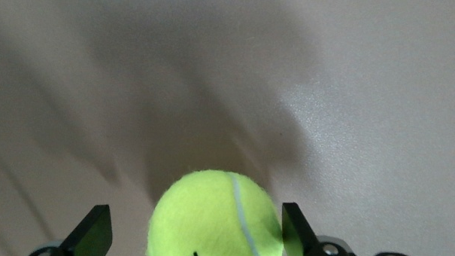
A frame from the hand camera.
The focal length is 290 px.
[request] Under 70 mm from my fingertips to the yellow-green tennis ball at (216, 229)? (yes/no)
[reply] yes
